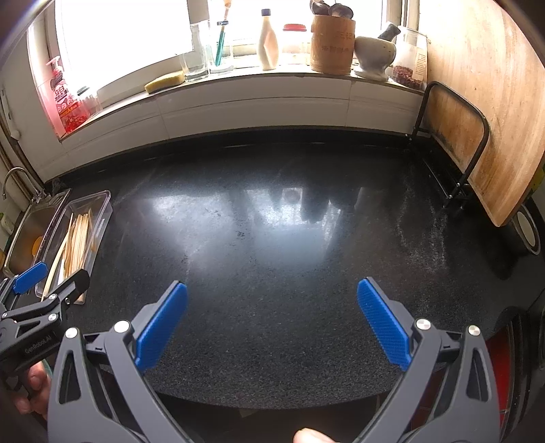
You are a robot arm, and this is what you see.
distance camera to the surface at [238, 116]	43.1 centimeters
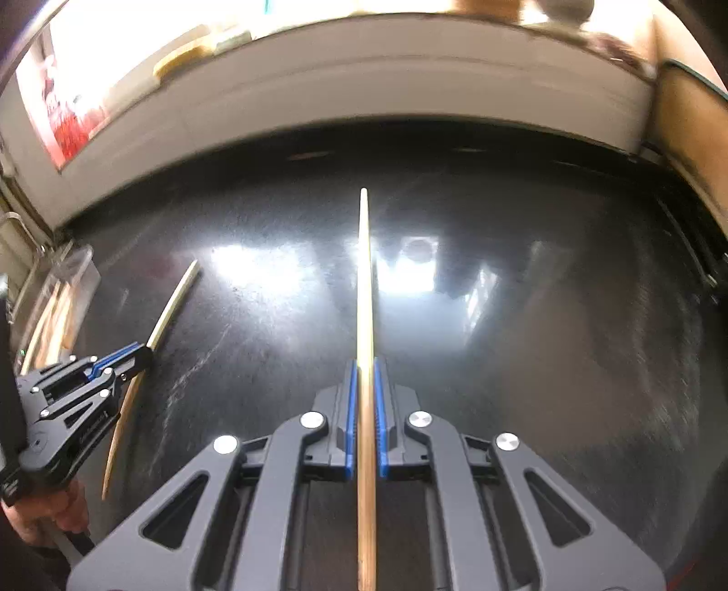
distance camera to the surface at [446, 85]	23.1 centimeters
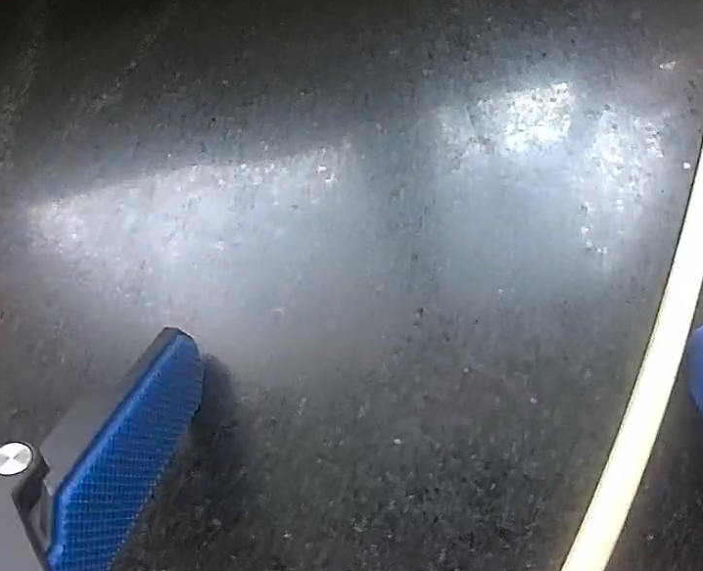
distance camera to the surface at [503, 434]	10.9 centimeters
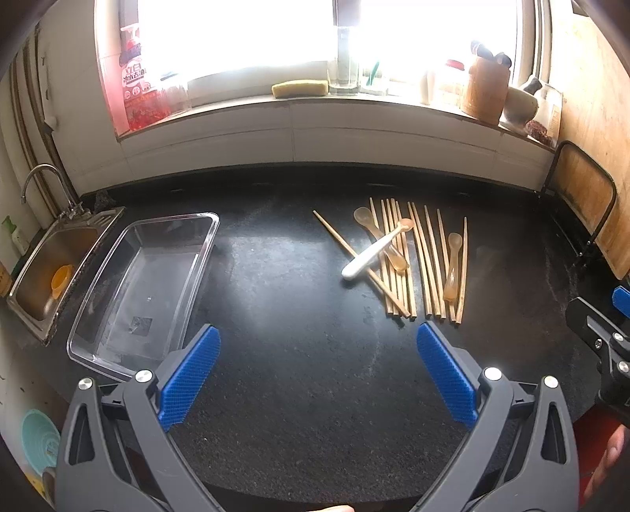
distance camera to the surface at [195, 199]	46.3 centimeters
